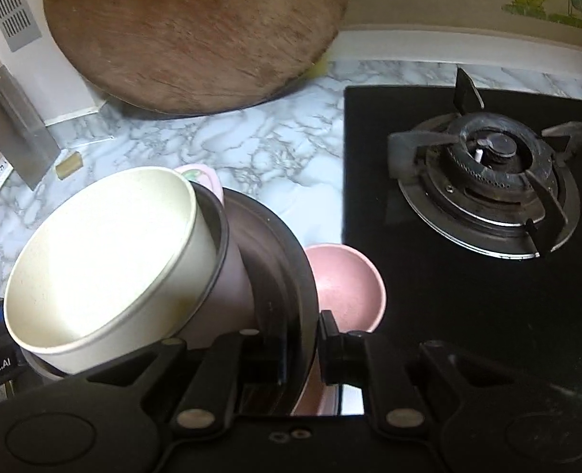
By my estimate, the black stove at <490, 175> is 26.2 centimetres from the camera.
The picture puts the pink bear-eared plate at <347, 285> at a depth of 22.0 centimetres.
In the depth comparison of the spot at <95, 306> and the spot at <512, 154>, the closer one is the spot at <95, 306>.
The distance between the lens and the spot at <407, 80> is 43.9 centimetres.
